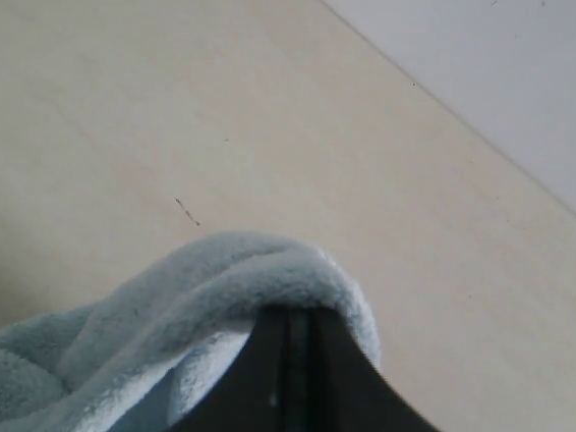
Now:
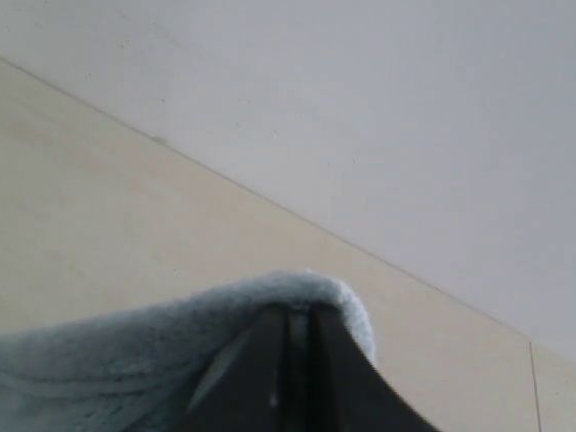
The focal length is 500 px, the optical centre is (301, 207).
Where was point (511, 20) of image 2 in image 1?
out of view
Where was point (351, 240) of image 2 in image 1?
[481, 123]
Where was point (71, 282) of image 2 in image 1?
[62, 132]
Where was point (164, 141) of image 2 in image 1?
out of view
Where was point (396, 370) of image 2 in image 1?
[516, 325]
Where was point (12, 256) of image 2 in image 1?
out of view
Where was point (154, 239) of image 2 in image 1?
[201, 77]
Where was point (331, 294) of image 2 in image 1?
moved
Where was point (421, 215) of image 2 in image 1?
out of view
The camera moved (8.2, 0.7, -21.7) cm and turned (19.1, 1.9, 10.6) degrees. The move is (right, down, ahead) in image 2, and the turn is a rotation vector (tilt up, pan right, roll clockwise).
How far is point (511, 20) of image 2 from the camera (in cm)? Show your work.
Match in image 1: out of view, so can't triangulate
Depth by eye ~ 47.7 cm
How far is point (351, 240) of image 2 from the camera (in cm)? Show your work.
Match in image 1: (481, 123)
Lens distortion: small
Corrected for the turn = (481, 123) rotated by (-19.1, -1.9, -10.6) degrees = (458, 261)
Disparity in x = 458 - 351 = 107 px
Pixels from centre = 458 - 301 = 157 px
Depth = (focal length * move right - pixels from centre * move ahead) / disparity = (500 * 8.2 - 157 * (-21.7)) / 107 = (4100 - (-3406.9)) / 107 = 7506.9 / 107 = 70.2 cm
